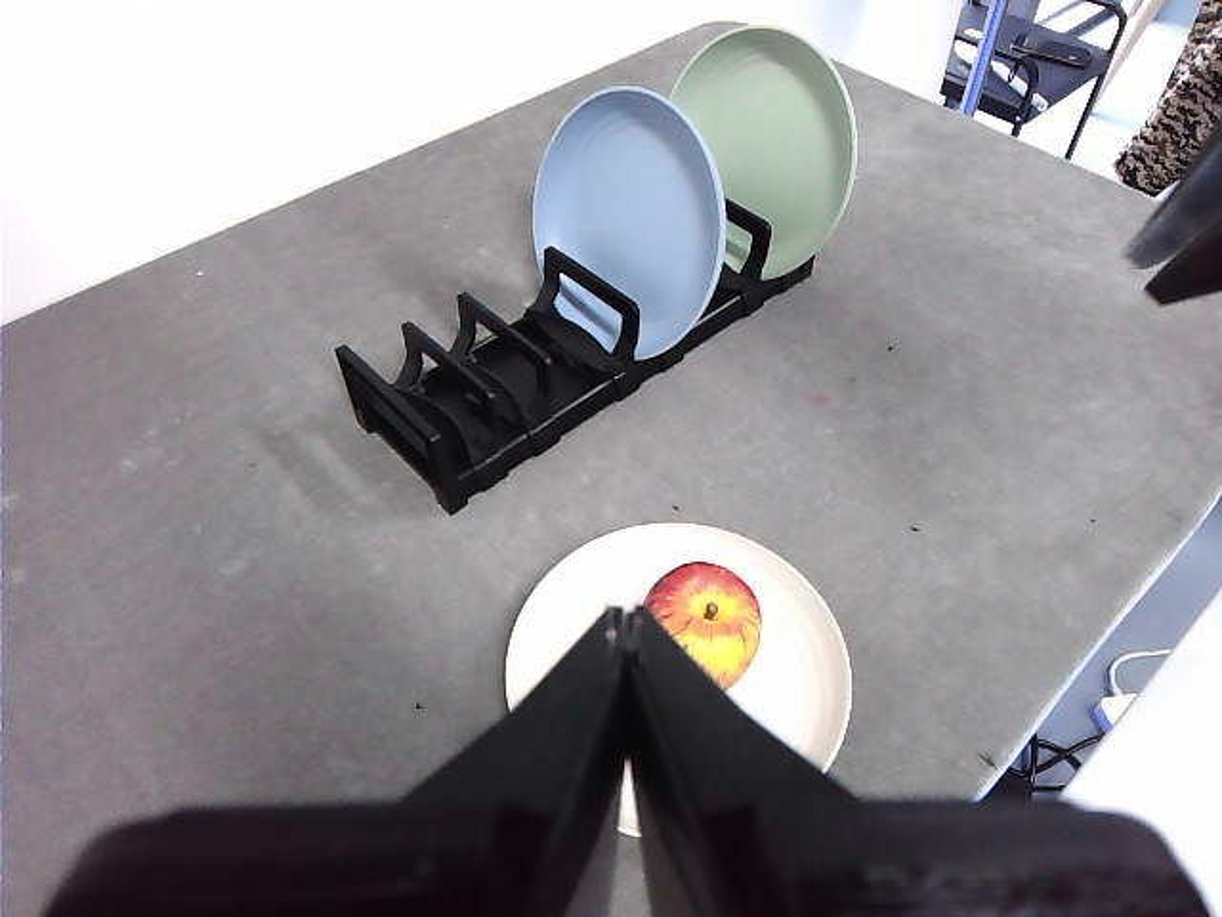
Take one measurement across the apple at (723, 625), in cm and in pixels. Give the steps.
Actual size ≈ 6.8 cm
Opposite edges: (670, 572), (753, 655)
Apparent size = √((753 - 670)² + (655 - 572)²) = 117 px
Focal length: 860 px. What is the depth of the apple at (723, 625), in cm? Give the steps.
Distance = focal length × actual size / apparent size = 860 × 6.8 / 117 = 50.0 cm
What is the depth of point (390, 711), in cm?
51.7
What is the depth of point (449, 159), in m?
0.905
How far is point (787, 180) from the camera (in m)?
0.724
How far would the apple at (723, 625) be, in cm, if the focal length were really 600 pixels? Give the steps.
Distance = focal length × actual size / apparent size = 600 × 6.8 / 117 = 34.9 cm
